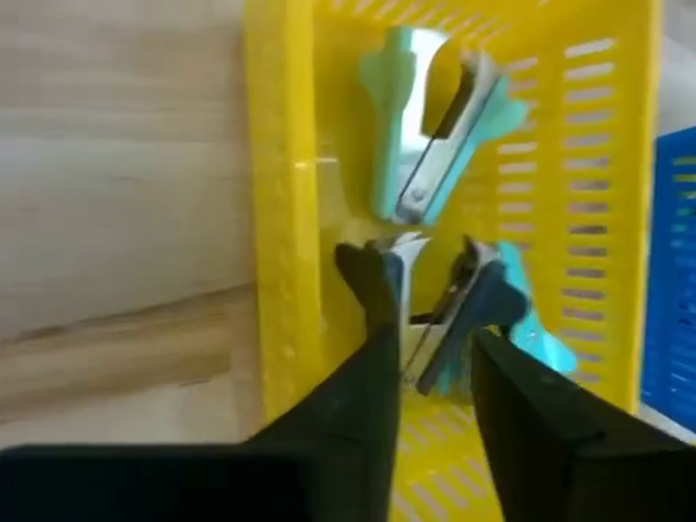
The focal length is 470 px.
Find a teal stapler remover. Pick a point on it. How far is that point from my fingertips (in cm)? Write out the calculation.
Where the fingertips would meet: at (437, 349), depth ~ 11.0 cm
Teal stapler remover: at (421, 161), depth ~ 15.4 cm
Ahead = object depth - fingertip depth = 15.4 - 11.0 = 4.4 cm
Right of the fingertips ~ -0.1 cm
Down from the fingertips ~ -5.4 cm
Distance = sqrt(ahead**2 + right**2 + down**2) = sqrt(4.4**2 + (-0.1)**2 + (-5.4)**2) = 7.0 cm
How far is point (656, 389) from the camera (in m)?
0.234
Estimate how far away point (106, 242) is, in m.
0.126
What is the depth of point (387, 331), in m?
0.103
